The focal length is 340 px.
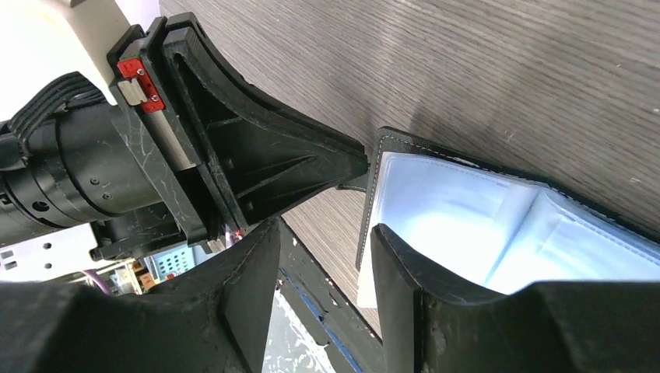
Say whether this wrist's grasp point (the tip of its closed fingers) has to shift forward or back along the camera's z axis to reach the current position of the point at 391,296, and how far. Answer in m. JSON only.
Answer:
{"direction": "back", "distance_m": 0.052}

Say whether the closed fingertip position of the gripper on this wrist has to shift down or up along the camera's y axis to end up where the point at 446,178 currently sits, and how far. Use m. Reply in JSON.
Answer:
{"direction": "up", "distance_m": 0.021}

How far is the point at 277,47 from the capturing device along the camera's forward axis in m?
0.259

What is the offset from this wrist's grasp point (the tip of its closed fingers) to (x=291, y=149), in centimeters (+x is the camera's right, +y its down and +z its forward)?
(-1.8, -3.7, 2.7)

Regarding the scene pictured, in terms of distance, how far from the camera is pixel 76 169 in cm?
14.3

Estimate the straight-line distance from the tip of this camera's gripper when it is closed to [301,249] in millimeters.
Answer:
189

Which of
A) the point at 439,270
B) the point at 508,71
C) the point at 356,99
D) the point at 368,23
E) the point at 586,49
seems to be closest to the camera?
the point at 439,270

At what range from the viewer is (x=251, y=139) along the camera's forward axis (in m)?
0.165

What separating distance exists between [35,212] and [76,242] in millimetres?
198

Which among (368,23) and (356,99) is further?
(356,99)

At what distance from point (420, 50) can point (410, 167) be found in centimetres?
5.7

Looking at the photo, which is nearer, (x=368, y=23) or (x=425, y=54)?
(x=425, y=54)

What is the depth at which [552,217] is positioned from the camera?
0.127 m

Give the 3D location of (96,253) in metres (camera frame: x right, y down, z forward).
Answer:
(-0.220, 0.062, 0.312)

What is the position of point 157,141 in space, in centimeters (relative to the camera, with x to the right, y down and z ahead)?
(-7.0, -1.8, 13.3)

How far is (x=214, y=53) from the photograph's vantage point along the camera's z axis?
15.7cm

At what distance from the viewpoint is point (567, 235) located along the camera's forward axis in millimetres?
125

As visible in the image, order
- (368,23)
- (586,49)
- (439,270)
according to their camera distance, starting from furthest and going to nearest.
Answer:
(368,23) > (586,49) > (439,270)

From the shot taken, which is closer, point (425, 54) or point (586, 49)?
point (586, 49)

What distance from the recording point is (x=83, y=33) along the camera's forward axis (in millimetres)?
107

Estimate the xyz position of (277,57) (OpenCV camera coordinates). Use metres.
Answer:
(-0.043, -0.103, 0.263)

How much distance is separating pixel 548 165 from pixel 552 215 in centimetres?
2.1

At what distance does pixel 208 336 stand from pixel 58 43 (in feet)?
0.351

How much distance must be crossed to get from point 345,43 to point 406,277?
0.162 metres

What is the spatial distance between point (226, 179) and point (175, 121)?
37 millimetres

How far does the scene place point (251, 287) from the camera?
93 millimetres

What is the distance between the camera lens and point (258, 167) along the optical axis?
0.177m
